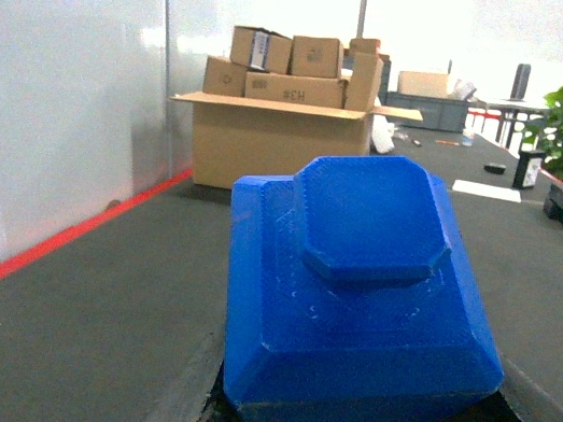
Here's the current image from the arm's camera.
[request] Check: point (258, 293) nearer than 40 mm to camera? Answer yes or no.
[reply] No.
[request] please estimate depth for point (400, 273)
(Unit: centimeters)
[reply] 6.7
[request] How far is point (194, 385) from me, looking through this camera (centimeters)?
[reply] 6.8
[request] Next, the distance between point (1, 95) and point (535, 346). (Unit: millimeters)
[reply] 902
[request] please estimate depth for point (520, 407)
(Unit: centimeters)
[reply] 6.4
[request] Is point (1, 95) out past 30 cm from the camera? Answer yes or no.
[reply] Yes.
